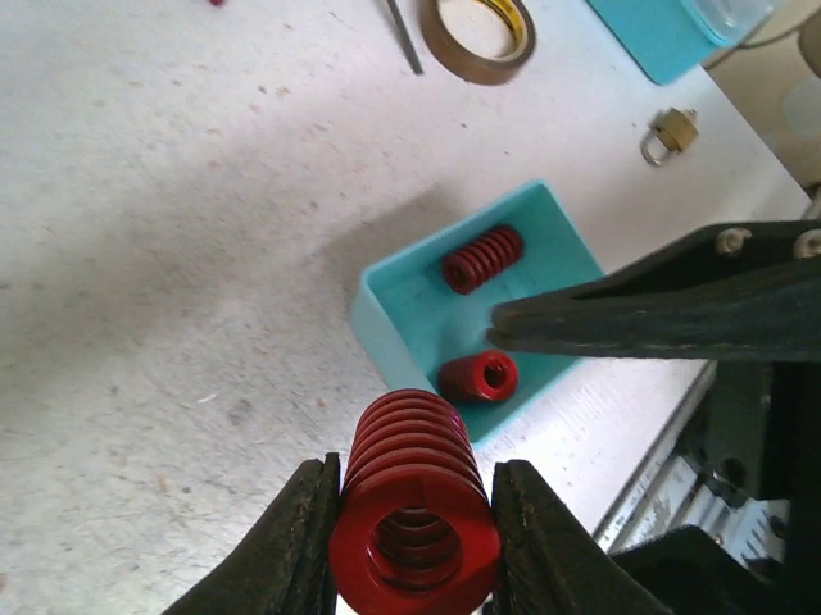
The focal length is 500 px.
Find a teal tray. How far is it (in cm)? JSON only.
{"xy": [414, 326], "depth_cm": 33.4}
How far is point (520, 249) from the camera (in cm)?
34.2
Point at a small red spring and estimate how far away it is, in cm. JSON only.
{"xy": [414, 541], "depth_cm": 9.4}
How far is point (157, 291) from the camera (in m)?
0.285
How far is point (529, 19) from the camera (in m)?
0.419
